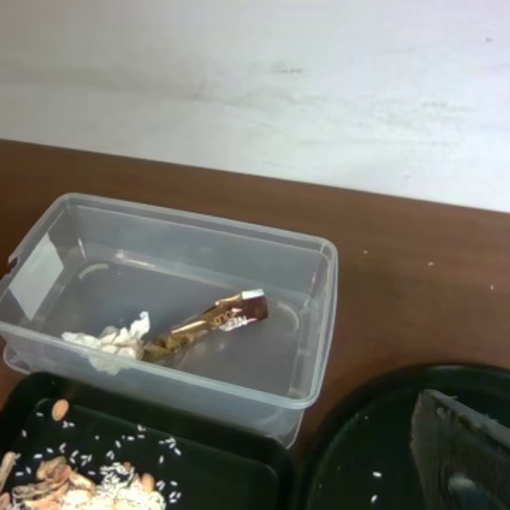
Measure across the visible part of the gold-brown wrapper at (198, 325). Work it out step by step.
Real size ≈ 13.9 cm
Opposite edges: (145, 346), (265, 300)
Apparent size = √((265 - 145)² + (346 - 300)²) = 129 px
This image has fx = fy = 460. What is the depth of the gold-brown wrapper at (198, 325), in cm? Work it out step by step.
Distance = focal length × real size / apparent size = 460 × 13.9 / 129 = 49.6 cm
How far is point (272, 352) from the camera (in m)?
0.496
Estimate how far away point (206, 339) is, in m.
0.510
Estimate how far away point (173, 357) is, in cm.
49.5
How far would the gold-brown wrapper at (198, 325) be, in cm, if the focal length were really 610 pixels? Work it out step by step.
Distance = focal length × real size / apparent size = 610 × 13.9 / 129 = 65.7 cm
